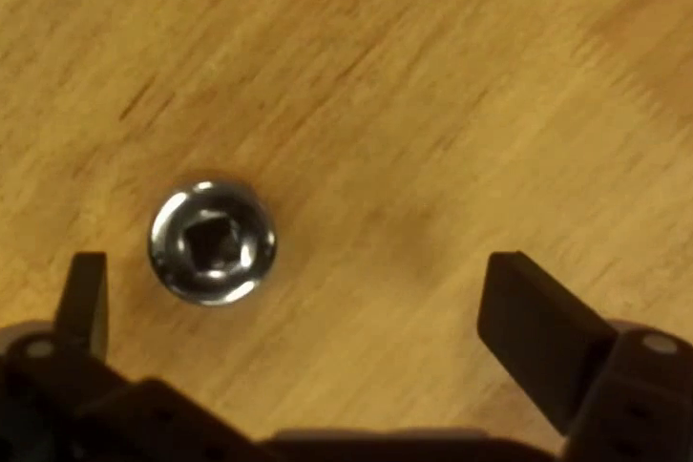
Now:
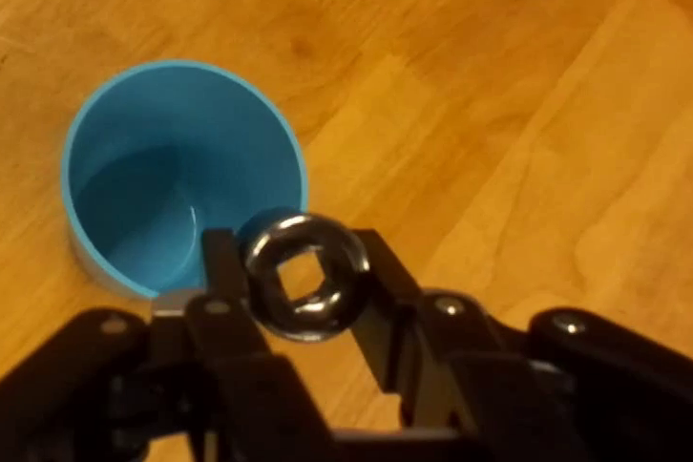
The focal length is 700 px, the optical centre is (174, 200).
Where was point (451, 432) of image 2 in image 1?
on the gripper
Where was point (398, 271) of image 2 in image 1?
on the gripper
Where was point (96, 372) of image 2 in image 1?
on the gripper
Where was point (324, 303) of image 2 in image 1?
moved
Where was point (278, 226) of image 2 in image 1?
moved
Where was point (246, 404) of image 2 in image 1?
on the gripper
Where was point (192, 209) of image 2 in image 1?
out of view
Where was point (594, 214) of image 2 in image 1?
out of view
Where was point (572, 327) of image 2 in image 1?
on the gripper
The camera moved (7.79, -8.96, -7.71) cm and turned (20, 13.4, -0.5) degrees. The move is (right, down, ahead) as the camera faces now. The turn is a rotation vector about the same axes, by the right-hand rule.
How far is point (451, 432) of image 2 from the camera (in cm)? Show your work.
Same point in image 1: it moves with the camera, so can't triangulate
Estimated depth ≈ 10.1 cm
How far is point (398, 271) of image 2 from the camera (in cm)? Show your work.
Same point in image 1: it moves with the camera, so can't triangulate
Estimated depth ≈ 14.5 cm
